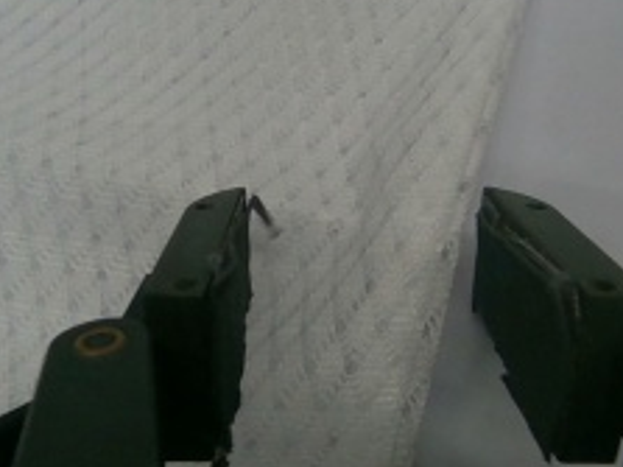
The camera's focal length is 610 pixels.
How far into the scene is the hem located at 448,289, counting from the camera? Reply in plain English.
The hem located at 448,289 has a depth from the camera of 12.8 cm.
The spot at 465,295 is it farther from camera than the spot at 361,57? (yes/no)
No.
Looking at this photo, is the spot at 174,18 or the spot at 4,247 farther from where the picture was taken? Reply in plain English.
Of the spot at 174,18 and the spot at 4,247, the more remote from the camera is the spot at 174,18.
In three-dimensional space, how far apart are the spot at 4,247 and the hem located at 448,289? Reply in plain English.
The direct distance between the spot at 4,247 and the hem located at 448,289 works out to 9.6 cm.
From the camera's point of view, is the spot at 574,247 more than 5 cm away? (yes/no)
Yes.
Give the depth of the spot at 146,121 relative to the camera. Reply in plain English.
The camera is separated from the spot at 146,121 by 15.3 cm.
